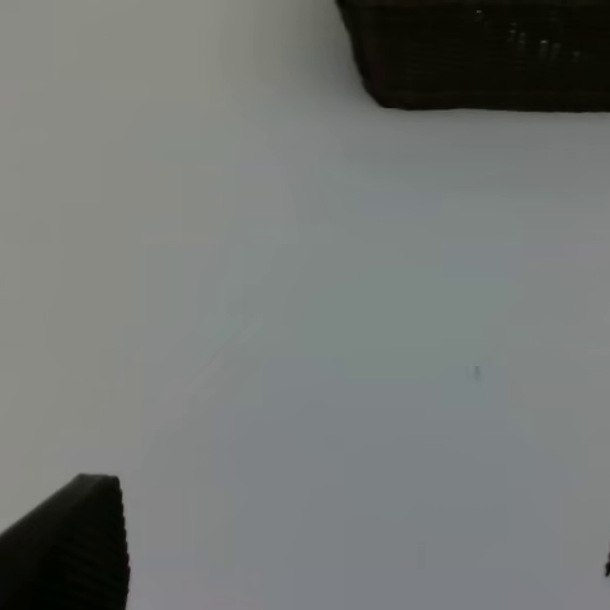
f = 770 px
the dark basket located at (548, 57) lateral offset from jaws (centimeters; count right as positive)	11.3
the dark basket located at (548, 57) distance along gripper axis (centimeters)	36.7
